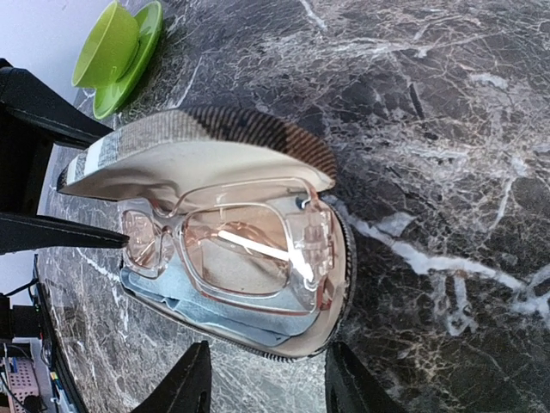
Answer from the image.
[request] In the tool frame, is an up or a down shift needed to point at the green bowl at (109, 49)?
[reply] Up.
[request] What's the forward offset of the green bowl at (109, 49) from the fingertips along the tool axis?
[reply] About 226 mm.
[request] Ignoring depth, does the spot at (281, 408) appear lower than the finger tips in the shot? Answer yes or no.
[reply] Yes.
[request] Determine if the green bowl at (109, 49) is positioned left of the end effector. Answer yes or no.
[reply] Yes.
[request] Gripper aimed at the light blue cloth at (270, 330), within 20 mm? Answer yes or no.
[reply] Yes.
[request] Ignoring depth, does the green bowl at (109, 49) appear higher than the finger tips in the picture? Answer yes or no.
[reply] Yes.
